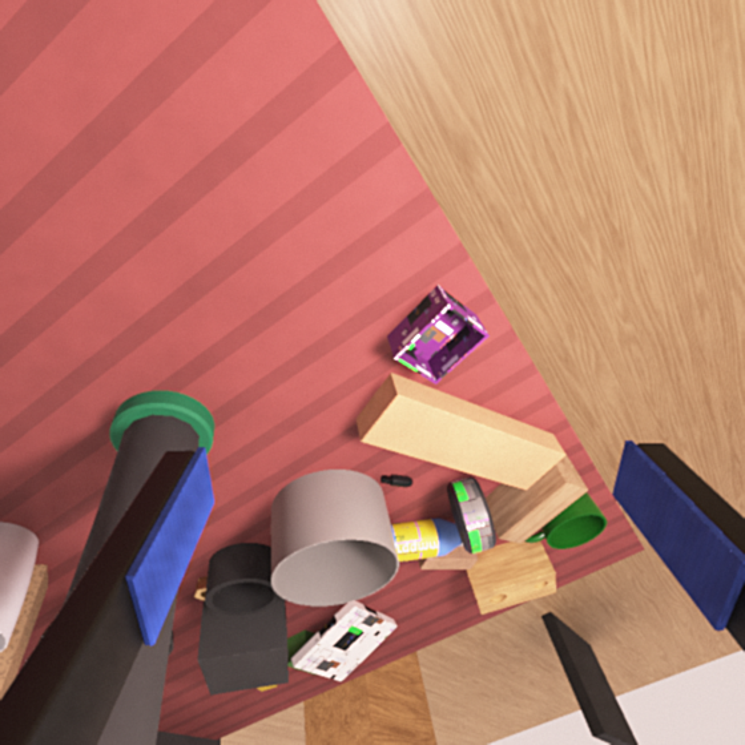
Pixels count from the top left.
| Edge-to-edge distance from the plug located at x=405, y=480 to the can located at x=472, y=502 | 4 centimeters |
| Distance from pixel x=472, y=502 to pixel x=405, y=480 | 8 centimeters |
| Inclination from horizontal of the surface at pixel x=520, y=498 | 90° |
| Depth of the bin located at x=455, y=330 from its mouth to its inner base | 3 centimeters |
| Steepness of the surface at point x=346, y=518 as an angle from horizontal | 90° |
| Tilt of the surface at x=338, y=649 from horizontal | 19° |
